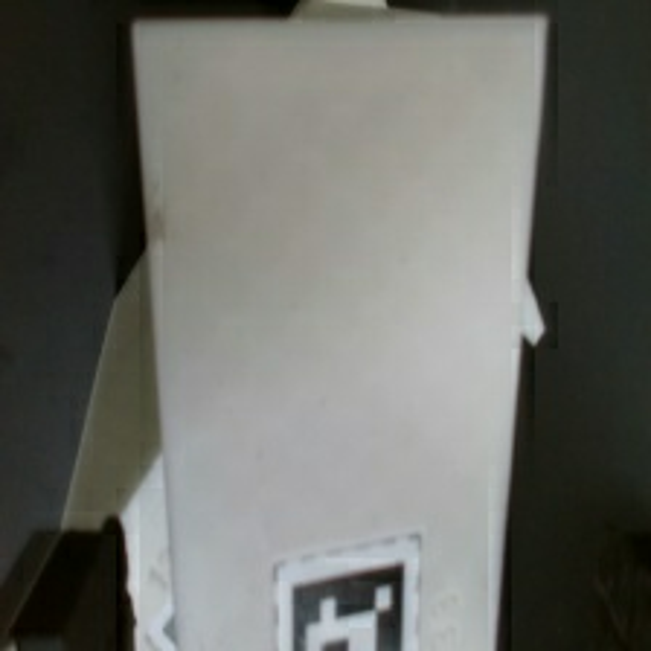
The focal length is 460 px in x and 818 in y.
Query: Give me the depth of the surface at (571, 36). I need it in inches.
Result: 10.3 inches
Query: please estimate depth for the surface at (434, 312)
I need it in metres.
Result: 0.072 metres
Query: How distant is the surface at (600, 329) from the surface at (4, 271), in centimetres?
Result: 34.6 centimetres
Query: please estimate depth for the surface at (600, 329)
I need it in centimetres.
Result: 31.2 centimetres
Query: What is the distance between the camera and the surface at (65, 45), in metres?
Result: 0.195 metres
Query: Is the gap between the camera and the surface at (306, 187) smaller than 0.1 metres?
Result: yes
